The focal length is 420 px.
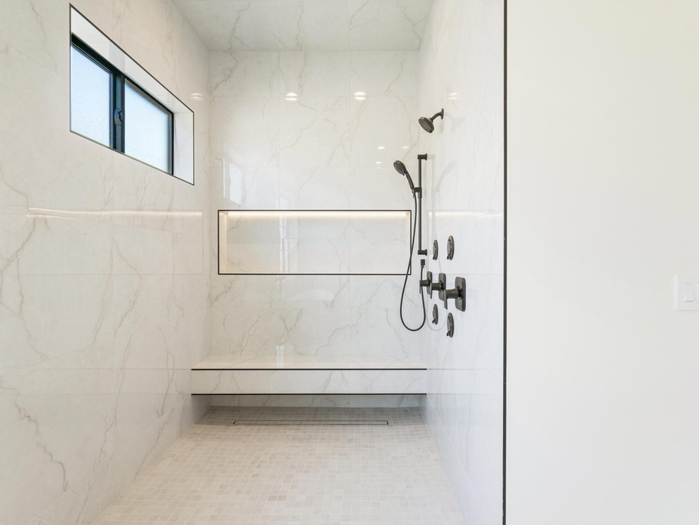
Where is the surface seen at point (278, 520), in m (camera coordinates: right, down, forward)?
(-0.31, 1.13, 1.83)

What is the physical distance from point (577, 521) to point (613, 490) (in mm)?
138

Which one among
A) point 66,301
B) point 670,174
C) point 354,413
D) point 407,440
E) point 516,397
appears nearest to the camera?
point 670,174

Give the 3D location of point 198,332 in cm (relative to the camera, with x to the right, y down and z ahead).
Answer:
(-107, 50, 300)

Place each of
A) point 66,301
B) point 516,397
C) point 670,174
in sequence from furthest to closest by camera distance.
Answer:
point 66,301 > point 516,397 > point 670,174

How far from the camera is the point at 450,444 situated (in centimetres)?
206

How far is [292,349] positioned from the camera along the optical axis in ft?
10.6

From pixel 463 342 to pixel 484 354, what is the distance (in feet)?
1.11

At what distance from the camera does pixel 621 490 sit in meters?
1.08

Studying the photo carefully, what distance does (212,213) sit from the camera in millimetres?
3204

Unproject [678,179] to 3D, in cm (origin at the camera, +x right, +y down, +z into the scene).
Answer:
(85, -21, 105)

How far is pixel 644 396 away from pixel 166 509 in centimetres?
199

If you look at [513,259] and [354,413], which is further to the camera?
[354,413]

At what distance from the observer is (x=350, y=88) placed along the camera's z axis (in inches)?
126

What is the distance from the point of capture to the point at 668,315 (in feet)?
3.48

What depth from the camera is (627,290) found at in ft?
3.55

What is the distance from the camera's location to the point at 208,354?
3183 millimetres

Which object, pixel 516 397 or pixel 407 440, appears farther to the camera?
pixel 407 440

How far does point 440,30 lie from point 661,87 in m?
1.55

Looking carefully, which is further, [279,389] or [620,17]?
[279,389]

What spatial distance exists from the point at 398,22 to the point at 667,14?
6.80ft

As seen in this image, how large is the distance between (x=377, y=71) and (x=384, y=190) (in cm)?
92

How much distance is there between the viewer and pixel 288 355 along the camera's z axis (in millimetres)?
3218
